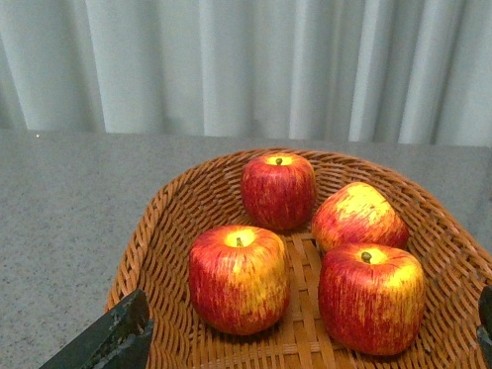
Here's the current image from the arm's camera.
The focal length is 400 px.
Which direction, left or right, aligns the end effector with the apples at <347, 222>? right
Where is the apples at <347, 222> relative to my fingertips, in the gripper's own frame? Right: 4.7 cm, down: 8.6 cm and forward: 17.0 cm.
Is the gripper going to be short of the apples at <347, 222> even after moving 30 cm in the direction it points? No.
